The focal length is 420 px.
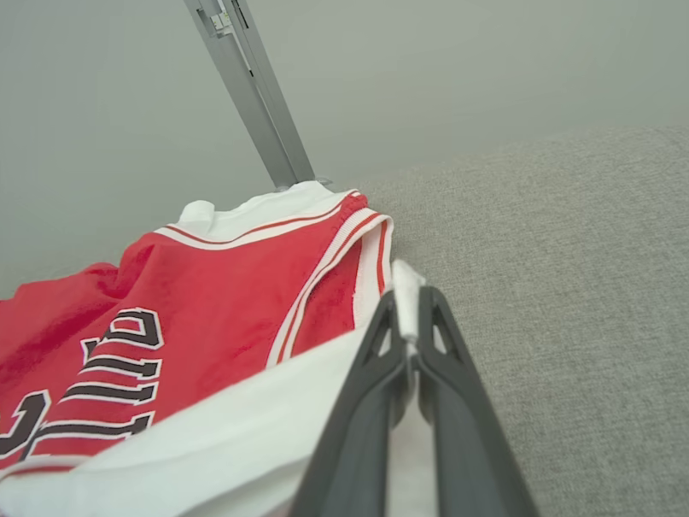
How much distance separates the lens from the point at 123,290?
0.30 m

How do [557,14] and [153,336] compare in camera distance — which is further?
[557,14]

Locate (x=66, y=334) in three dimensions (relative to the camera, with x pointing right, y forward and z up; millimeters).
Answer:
(-173, 282, -48)

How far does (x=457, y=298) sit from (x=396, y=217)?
0.10 metres

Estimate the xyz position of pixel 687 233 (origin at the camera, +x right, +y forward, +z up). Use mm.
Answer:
(172, 192, 13)

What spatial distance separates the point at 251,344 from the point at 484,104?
0.52m

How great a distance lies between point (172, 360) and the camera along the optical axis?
0.24 metres

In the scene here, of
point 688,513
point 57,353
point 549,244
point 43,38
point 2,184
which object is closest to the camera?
point 688,513

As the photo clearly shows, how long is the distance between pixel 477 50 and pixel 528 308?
19.01 inches

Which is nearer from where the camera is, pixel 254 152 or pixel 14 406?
pixel 14 406

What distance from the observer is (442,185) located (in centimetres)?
30.9

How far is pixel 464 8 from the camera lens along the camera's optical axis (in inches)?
20.67

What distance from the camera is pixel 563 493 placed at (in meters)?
0.13

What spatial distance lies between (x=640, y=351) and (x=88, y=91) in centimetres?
76.8

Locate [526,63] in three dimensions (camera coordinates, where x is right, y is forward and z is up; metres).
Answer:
(0.247, 0.551, 0.265)

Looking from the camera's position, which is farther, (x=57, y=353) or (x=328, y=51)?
(x=328, y=51)

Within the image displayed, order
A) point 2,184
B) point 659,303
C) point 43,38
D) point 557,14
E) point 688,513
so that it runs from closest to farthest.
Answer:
point 688,513 → point 659,303 → point 557,14 → point 43,38 → point 2,184

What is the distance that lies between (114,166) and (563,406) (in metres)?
0.78

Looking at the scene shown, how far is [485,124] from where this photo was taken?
60.7 cm

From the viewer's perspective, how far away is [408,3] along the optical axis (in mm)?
534

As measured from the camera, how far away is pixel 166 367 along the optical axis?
0.23 metres

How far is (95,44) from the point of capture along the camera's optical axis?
625mm

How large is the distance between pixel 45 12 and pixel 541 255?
0.72 m
